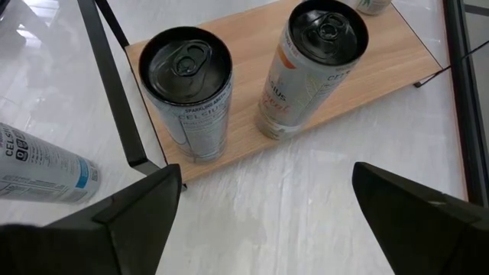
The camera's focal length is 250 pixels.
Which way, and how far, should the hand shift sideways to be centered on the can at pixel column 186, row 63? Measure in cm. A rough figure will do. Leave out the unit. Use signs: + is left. 4
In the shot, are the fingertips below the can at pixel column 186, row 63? yes
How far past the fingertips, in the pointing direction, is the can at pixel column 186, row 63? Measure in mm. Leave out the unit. 58
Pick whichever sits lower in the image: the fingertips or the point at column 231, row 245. the point at column 231, row 245
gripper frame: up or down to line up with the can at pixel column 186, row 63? up
